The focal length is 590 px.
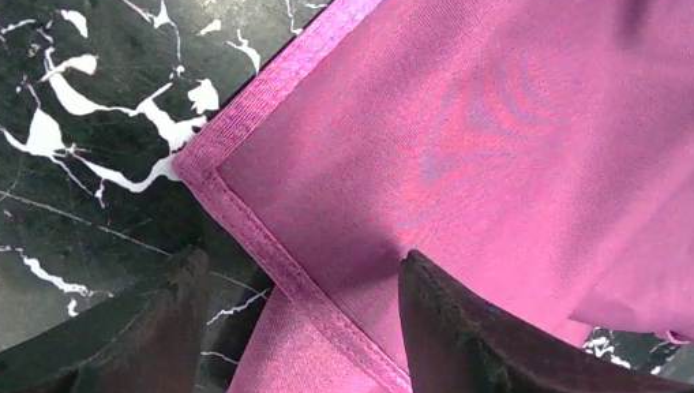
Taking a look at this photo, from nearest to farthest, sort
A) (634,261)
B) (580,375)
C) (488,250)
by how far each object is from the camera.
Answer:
(580,375) < (488,250) < (634,261)

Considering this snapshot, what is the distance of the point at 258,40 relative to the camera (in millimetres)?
128

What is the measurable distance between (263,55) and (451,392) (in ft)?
0.26

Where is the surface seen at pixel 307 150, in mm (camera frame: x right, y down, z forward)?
(-10, -11, 142)

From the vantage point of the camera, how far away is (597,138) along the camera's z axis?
182mm

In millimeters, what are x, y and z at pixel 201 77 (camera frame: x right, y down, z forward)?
(-32, -26, 126)

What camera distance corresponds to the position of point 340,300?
16.0 centimetres

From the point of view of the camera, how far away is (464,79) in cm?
15.3

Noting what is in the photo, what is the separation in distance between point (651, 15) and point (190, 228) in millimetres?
139

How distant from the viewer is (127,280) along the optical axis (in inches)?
5.56

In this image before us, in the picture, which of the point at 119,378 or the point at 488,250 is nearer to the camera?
the point at 119,378

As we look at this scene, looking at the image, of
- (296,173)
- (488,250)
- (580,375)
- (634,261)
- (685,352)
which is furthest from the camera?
(685,352)

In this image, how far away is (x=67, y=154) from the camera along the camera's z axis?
0.12 metres

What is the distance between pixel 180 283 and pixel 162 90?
0.04 meters

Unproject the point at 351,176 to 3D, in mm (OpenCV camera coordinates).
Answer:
(1, -5, 151)

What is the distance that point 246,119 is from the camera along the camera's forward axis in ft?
0.43

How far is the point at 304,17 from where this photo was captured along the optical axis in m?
0.13

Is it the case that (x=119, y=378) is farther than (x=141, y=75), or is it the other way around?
(x=141, y=75)

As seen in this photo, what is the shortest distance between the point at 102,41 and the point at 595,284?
167 millimetres

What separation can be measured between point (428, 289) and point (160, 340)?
1.96 inches

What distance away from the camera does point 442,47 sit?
0.477ft

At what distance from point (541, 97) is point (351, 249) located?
2.71 inches
